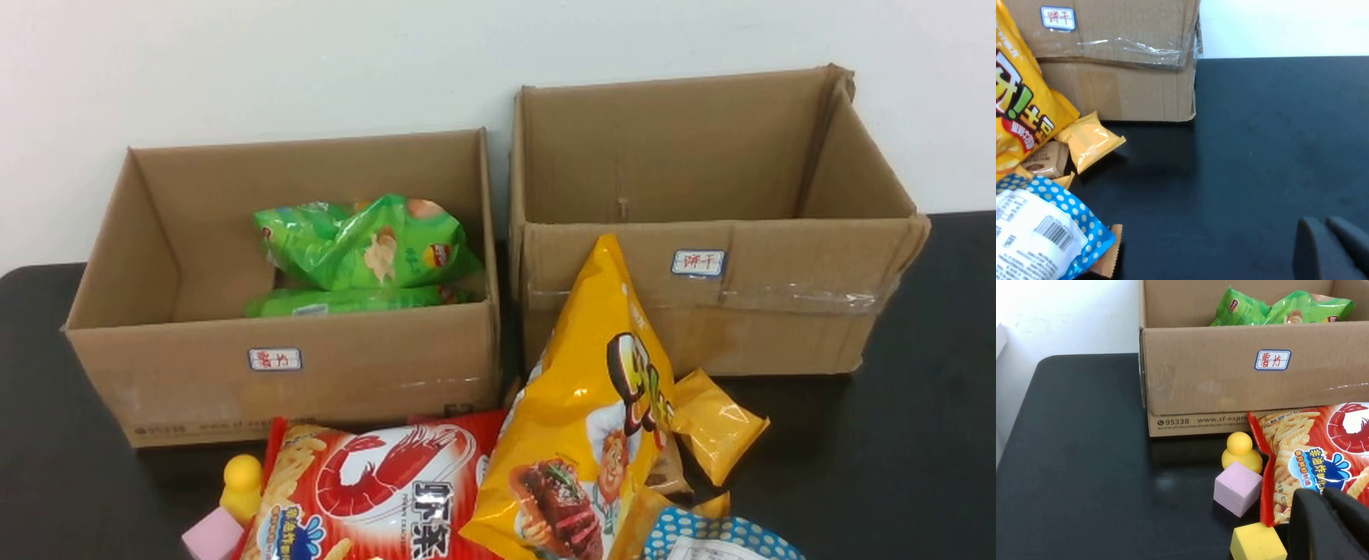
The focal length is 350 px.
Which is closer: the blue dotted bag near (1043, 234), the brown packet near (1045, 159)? the blue dotted bag
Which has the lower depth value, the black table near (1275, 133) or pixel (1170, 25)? pixel (1170, 25)
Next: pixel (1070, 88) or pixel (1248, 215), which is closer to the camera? pixel (1248, 215)
